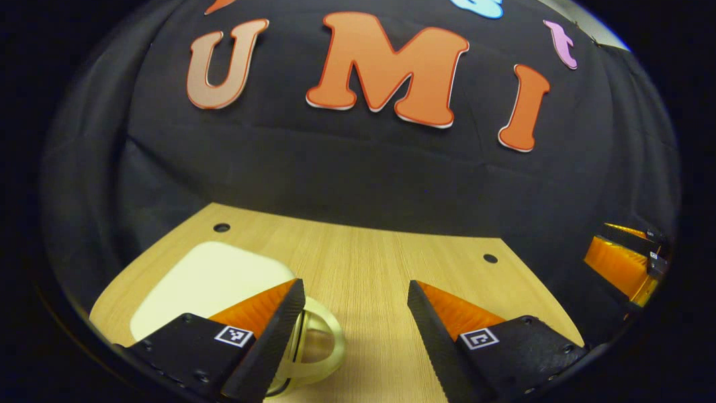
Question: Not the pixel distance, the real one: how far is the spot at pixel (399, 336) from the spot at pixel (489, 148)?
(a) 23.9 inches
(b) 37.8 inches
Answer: (a) 23.9 inches

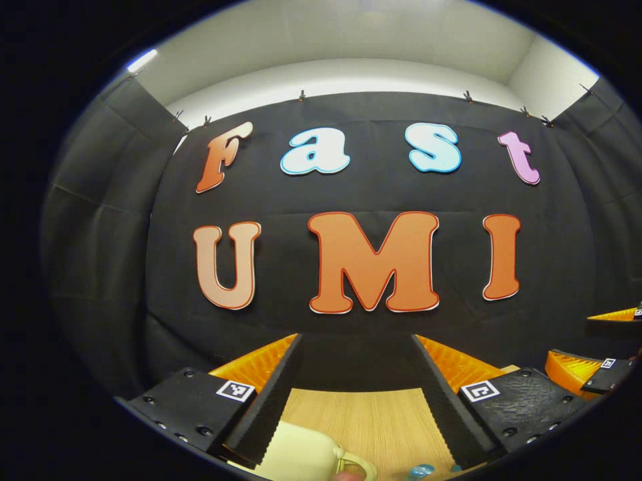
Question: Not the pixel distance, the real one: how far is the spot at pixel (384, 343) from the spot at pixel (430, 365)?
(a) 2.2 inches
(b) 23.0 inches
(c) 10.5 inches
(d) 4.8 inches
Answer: (b) 23.0 inches

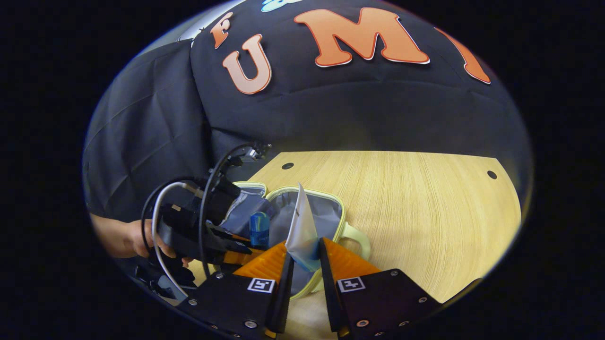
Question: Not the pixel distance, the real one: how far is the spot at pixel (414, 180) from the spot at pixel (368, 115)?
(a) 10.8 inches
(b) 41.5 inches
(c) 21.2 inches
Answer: (a) 10.8 inches

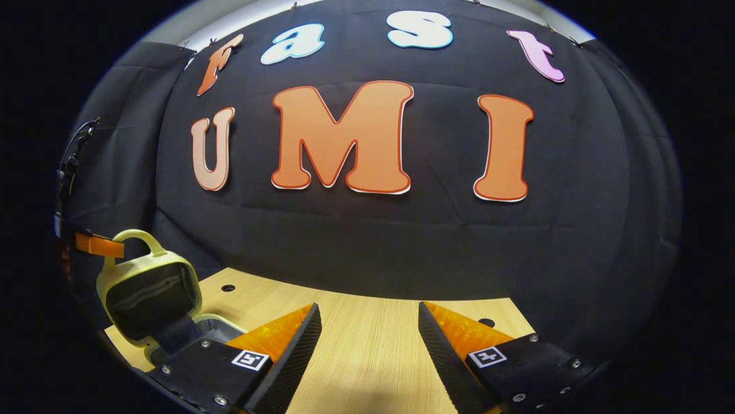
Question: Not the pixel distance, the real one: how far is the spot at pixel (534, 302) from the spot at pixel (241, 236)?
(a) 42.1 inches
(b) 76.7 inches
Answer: (a) 42.1 inches

